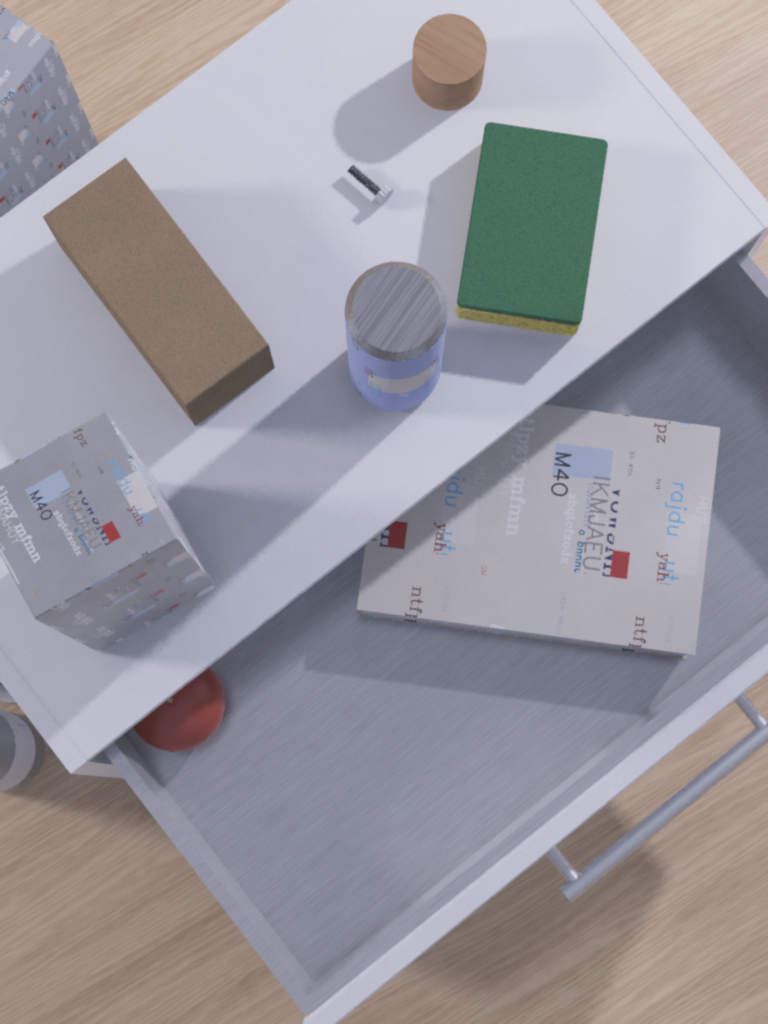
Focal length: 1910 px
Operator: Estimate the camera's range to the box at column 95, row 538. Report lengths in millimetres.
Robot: 889 millimetres
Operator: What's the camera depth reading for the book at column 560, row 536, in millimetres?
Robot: 1178 millimetres
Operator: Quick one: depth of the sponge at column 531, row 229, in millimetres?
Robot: 1090 millimetres
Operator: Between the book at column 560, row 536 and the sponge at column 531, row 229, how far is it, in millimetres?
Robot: 199 millimetres
